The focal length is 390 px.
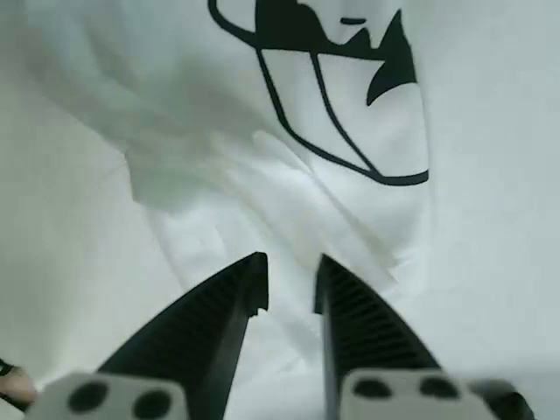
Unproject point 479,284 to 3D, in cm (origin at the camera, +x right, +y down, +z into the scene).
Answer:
(9.9, 3.8, 20.4)

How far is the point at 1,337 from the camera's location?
0.721ft

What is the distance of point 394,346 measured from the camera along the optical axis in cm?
8.9

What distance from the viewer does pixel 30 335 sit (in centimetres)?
21.9

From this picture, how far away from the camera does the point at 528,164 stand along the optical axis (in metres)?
0.176

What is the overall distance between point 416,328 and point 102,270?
0.552 feet

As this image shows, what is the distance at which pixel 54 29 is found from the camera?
0.499ft

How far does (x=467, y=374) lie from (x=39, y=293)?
0.241 metres

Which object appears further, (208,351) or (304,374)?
(304,374)

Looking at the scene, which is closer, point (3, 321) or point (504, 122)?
point (504, 122)

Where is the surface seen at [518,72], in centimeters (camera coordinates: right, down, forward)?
(9.2, -5.5, 15.9)

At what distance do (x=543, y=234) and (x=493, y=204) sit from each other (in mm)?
32

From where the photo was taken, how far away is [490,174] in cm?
17.8

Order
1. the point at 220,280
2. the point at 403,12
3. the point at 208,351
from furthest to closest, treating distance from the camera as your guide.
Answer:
the point at 403,12, the point at 220,280, the point at 208,351

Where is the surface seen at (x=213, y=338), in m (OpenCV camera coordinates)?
(-0.017, 0.030, 0.093)

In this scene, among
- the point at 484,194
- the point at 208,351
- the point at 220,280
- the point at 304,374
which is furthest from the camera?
the point at 304,374

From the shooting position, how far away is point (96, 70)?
6.25 inches

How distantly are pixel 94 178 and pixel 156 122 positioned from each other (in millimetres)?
40

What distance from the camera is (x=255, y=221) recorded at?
18.8 centimetres

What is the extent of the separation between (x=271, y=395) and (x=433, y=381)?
7.28 inches

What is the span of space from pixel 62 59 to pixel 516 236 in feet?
0.707

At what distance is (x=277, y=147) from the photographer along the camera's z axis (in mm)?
172

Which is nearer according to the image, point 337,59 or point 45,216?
point 337,59
